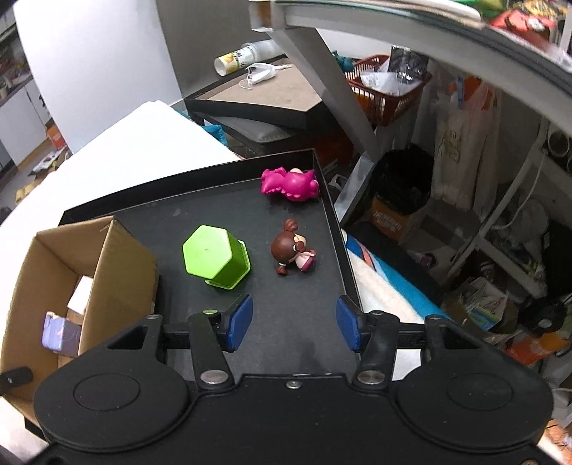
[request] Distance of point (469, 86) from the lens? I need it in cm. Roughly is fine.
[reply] Roughly 34 cm.
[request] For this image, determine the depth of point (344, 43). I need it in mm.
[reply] Approximately 621 mm.
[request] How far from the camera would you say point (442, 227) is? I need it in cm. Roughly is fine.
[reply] It's about 77 cm away.
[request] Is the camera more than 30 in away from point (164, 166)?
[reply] No.
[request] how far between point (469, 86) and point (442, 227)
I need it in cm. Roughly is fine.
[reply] 52 cm
